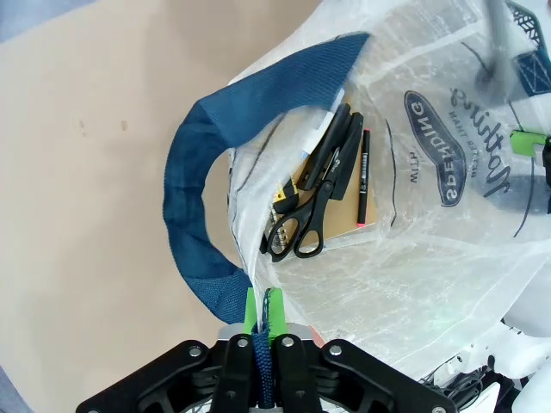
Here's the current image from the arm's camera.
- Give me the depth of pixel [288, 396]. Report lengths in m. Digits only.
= 0.075
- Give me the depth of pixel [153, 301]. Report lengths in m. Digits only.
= 0.380
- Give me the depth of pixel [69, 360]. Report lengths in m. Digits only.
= 0.356
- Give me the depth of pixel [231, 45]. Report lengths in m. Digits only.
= 0.354
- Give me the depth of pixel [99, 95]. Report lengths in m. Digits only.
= 0.322
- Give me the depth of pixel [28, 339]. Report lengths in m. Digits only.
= 0.333
